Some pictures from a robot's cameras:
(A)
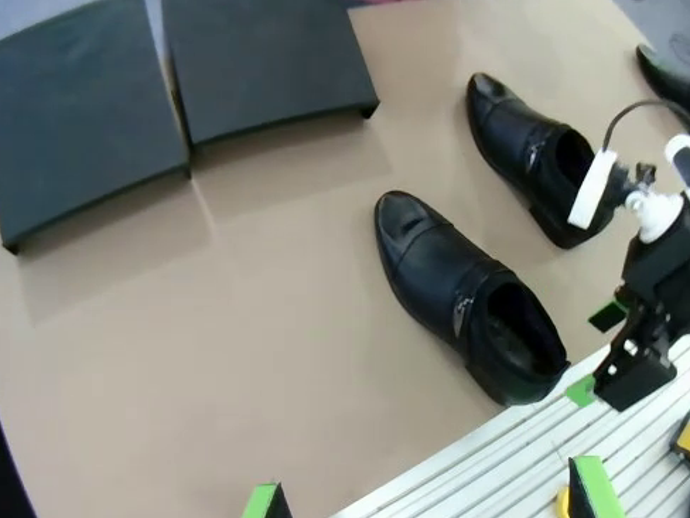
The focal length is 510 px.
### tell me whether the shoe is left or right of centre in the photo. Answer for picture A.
right

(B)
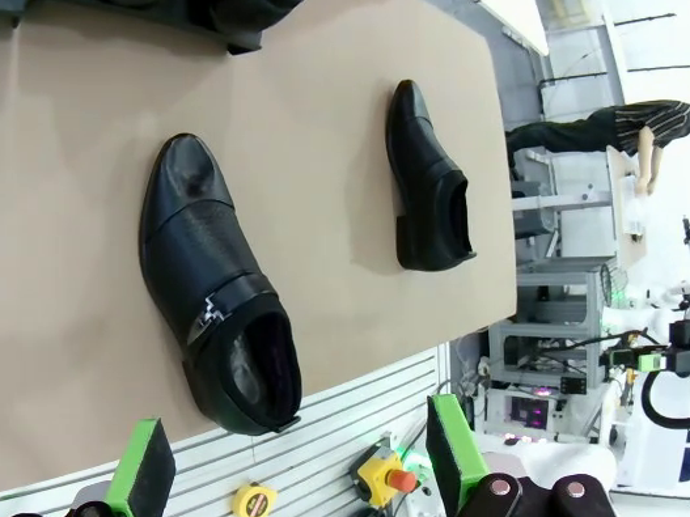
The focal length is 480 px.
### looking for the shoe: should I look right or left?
left

